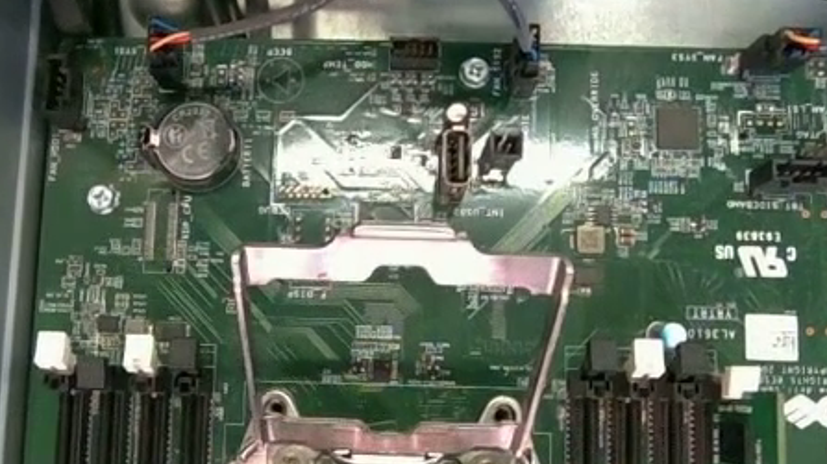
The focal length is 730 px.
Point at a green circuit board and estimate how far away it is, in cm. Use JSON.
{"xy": [644, 141], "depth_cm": 18.6}
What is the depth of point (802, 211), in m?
0.183
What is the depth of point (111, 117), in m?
0.190
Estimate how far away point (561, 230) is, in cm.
18.4
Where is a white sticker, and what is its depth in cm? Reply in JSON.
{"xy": [772, 333], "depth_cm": 18.0}
